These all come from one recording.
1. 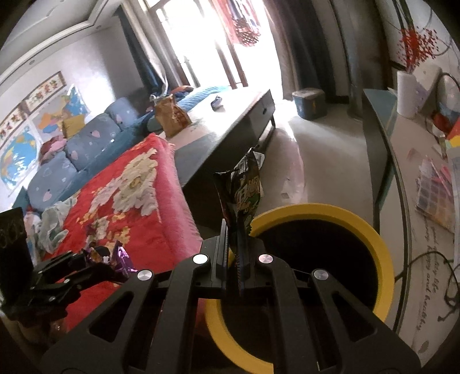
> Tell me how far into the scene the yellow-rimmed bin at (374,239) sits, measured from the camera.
About 18.6 centimeters.
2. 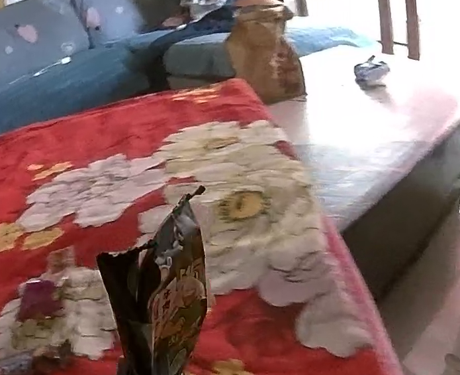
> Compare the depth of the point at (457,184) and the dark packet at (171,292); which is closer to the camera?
The dark packet at (171,292).
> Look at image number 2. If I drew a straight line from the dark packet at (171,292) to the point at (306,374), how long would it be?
About 13.9 centimeters.
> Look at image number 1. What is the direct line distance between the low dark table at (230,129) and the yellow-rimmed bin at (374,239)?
About 79.8 centimeters.
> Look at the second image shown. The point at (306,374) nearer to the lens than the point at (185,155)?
Yep.
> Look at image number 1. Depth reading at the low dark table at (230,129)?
About 87.1 centimeters.
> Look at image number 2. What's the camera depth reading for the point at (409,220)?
About 88.4 centimeters.
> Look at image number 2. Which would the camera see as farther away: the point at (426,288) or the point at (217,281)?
The point at (426,288).
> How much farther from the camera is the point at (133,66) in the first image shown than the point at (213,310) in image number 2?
231.3 centimeters.
